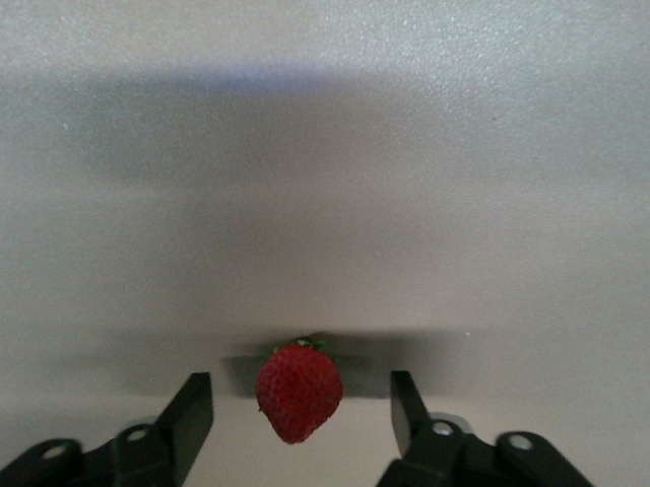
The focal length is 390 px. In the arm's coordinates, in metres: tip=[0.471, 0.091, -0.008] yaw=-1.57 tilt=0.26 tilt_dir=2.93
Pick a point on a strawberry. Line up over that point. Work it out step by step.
Strawberry: pixel (299, 388)
Going straight down, the gripper lands at: (301, 388)
Gap right in the picture ≈ 0.002 m
Gap up in the picture ≈ 0.022 m
Picture right, in the arm's axes = (cos(yaw), sin(yaw)) = (cos(-1.57), sin(-1.57)) = (0.001, -1.000)
Picture up, in the arm's axes = (-sin(yaw), cos(yaw)) = (1.000, 0.001)
Move = gap right · picture right + gap up · picture up = 0.002 · (0.001, -1.000) + 0.022 · (1.000, 0.001) = (0.022, -0.002) m
Target = tip + move = (0.471, 0.091) + (0.022, -0.002) = (0.493, 0.089) m
Length of the move = √(0.022² + (-0.002)²) = 0.022 m
Lined up before the move (within 0.02 m)? 0.022 ≥ 0.02, so no
